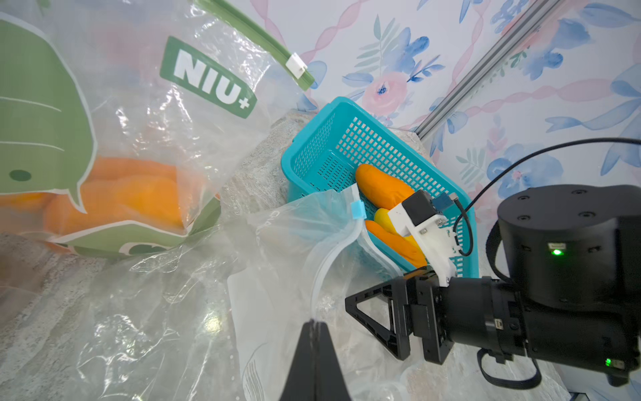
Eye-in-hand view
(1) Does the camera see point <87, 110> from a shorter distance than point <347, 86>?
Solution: Yes
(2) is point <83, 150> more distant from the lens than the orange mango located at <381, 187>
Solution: No
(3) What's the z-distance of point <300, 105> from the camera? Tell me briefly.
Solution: That's 56.2 cm.
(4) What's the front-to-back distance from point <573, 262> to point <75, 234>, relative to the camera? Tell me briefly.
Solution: Around 3.3 cm deeper.
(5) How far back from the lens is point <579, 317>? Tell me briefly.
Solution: That's 14.8 cm.
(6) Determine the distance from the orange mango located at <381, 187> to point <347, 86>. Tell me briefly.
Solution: 27.0 cm
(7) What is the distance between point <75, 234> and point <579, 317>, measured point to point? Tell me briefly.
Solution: I get 35.9 cm.
